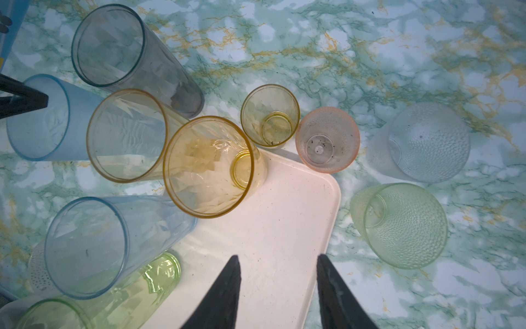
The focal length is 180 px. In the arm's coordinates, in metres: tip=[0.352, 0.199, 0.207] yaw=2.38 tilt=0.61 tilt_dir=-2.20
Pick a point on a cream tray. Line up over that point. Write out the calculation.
Cream tray: pixel (273, 227)
Going straight down, the gripper lands at: (287, 211)
Gap right in the image ≈ -0.022 m
Gap up in the image ≈ -0.024 m
Image right, in the arm's axes = (cos(yaw), sin(yaw)) = (cos(2.38), sin(2.38)) = (-0.724, 0.690)
Image up, in the arm's axes = (-sin(yaw), cos(yaw)) = (-0.690, -0.724)
Move = gap right · image right + gap up · image up = -0.022 · (-0.724, 0.690) + (-0.024) · (-0.690, -0.724) = (0.032, 0.002) m
New position = tip + move = (0.352, 0.199) + (0.032, 0.002) = (0.384, 0.201) m
Length of the move = √(0.032² + 0.002²) = 0.032 m
Lined up before the move (within 0.02 m)? 0.032 ≥ 0.02, so no
